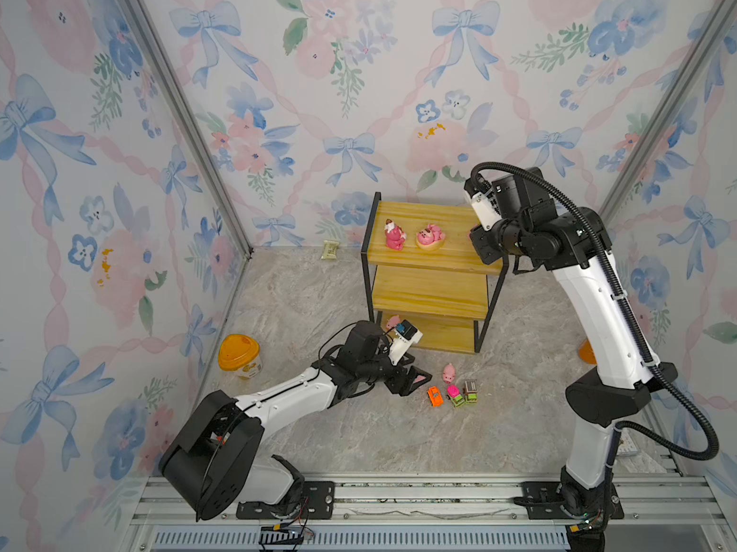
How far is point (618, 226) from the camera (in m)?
1.094
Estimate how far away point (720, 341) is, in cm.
74.2
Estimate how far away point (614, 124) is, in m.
0.920
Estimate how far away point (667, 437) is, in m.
0.889
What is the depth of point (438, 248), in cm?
74.8
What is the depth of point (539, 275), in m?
1.161
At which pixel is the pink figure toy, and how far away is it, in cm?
(396, 237), 71.7 cm
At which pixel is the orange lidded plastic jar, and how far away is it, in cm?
(239, 354), 85.3 cm
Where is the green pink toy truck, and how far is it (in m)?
(452, 391), 0.880 m
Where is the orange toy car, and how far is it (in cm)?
(435, 398), 87.9 cm
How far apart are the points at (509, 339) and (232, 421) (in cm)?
76.3
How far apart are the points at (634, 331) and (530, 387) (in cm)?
50.3
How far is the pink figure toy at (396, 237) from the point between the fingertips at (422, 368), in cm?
31.8
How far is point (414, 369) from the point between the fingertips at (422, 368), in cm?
9.3
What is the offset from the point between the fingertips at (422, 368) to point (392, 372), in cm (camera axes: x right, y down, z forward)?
-6.8, -1.1, -8.2
